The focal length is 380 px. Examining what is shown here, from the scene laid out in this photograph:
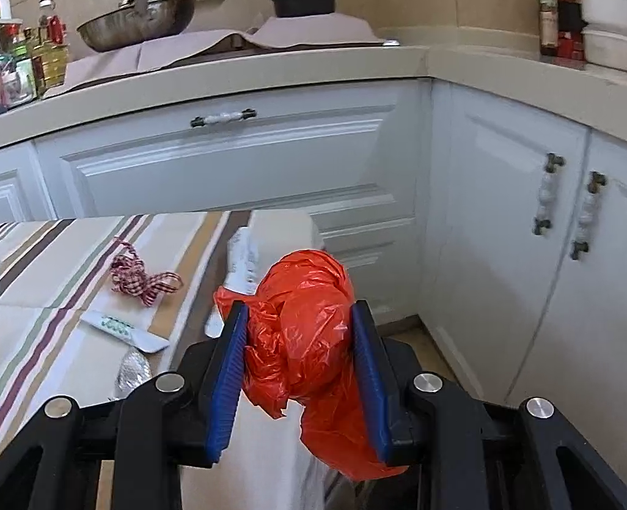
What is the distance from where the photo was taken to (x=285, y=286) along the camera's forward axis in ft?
0.447

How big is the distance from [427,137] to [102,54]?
75.2 cm

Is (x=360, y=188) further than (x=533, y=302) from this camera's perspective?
Yes

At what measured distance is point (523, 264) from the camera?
0.538 meters

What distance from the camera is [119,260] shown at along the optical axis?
32.6cm

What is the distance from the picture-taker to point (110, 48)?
0.685 metres

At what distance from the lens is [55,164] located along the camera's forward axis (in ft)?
1.955

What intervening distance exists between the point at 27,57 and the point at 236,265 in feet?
2.916

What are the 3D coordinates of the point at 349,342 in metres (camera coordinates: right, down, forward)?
(0.011, 0.027, 0.114)

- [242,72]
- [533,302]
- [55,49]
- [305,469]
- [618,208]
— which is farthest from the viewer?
[55,49]

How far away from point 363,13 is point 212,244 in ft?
3.458

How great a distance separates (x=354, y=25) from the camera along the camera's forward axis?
73.6 centimetres

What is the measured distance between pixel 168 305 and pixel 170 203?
0.434 meters

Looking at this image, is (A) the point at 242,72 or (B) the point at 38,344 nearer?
(B) the point at 38,344

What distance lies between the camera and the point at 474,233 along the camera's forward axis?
26.26 inches

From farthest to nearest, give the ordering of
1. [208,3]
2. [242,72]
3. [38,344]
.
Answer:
[208,3]
[242,72]
[38,344]

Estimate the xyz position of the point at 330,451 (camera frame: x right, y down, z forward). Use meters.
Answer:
(0.006, 0.062, 0.107)

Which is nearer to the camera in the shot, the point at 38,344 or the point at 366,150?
the point at 38,344

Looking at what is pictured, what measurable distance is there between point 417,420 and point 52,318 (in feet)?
1.158

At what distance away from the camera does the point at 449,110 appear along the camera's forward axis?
25.60 inches

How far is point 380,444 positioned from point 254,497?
0.482 feet

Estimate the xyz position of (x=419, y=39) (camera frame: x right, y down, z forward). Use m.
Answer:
(0.289, -0.565, 0.857)

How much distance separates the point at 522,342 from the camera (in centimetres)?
56.9
